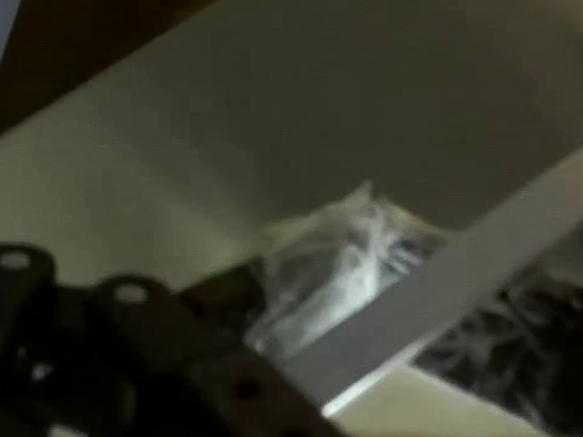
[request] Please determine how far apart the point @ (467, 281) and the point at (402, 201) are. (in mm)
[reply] 51 mm
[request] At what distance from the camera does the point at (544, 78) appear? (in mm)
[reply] 201 mm
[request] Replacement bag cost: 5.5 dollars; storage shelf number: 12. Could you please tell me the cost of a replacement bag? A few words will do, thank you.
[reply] 5.5 dollars
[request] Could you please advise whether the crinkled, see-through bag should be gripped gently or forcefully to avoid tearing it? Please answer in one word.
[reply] Gently
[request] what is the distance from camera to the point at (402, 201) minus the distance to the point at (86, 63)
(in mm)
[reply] -205 mm
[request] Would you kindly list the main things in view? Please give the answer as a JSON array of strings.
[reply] ["clear plastic bag", "long flat grey bar", "black gripper parts", "pale surface"]
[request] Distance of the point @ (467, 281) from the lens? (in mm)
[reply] 139 mm
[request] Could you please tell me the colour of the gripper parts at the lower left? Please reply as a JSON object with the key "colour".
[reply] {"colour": "black"}
